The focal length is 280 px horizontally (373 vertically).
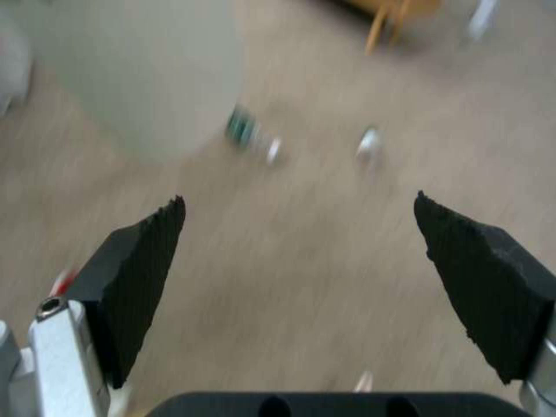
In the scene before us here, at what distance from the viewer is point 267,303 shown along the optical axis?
52.7cm

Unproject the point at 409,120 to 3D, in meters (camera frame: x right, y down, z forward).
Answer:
(0.457, -0.232, 0.979)

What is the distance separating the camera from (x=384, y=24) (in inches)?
58.57

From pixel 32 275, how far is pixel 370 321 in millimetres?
618

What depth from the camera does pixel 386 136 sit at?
89.9cm

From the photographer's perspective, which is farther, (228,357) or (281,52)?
(281,52)

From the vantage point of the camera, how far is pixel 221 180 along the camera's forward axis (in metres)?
0.698

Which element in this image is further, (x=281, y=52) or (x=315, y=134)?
(x=281, y=52)

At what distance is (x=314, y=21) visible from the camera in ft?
4.653

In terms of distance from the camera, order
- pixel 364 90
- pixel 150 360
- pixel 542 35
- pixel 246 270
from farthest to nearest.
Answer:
pixel 542 35, pixel 364 90, pixel 246 270, pixel 150 360

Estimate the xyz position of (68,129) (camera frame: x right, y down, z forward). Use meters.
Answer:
(-0.549, -0.157, 0.736)

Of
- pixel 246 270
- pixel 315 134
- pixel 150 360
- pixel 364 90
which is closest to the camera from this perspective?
pixel 150 360

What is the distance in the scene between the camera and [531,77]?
1.347 m

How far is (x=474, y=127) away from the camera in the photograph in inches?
39.66

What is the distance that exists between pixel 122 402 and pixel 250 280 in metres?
0.249

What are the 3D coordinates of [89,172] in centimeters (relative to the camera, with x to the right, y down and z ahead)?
(-44.2, -6.5, 65.9)

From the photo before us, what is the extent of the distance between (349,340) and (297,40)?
105.7 centimetres

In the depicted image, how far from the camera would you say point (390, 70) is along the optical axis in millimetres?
1195

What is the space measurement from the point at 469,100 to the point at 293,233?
96.3 cm

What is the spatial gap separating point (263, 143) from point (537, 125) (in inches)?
42.32

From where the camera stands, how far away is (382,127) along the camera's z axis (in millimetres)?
928

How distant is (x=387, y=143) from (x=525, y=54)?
1.289 m
